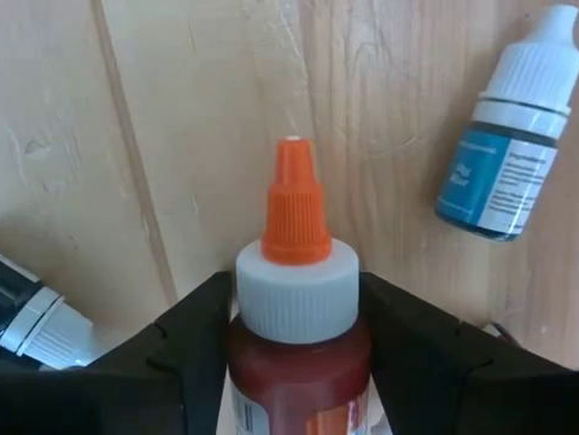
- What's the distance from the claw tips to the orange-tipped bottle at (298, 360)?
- 1.1in.
